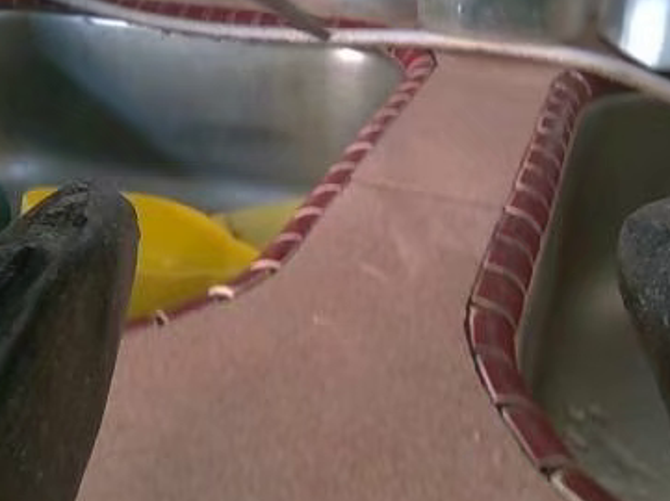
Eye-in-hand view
Seen from the camera, point (411, 470) lies at a depth of 0.18 meters.
Of point (518, 167) and point (284, 240), the one sitting further away is point (518, 167).
Relative to the camera, point (542, 448) sits at a depth of 0.19 meters.
Relative to the camera, point (141, 349) sits at a depth of 0.22 meters.
The distance from point (481, 385) to point (518, 167) is 0.13 meters.
The distance from the camera to point (424, 342) comes out to 0.22 meters.
From point (411, 470) to point (141, 349) it is 0.08 meters.
